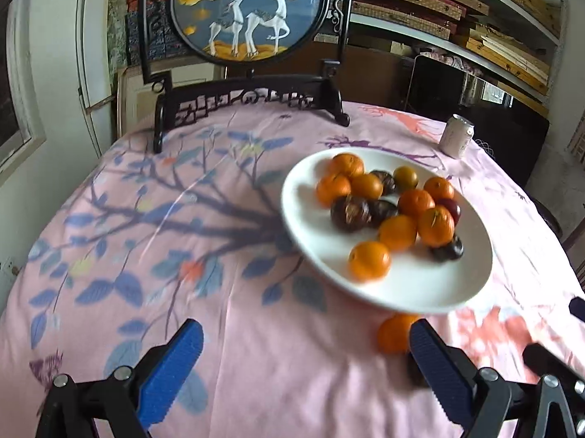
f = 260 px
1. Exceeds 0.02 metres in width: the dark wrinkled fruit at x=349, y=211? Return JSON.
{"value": true}
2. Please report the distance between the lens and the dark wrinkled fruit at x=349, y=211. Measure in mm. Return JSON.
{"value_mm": 249}
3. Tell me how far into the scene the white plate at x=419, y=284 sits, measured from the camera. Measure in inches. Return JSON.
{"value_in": 9.1}
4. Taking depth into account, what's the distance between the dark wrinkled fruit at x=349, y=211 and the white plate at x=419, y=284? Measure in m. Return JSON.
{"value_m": 0.100}
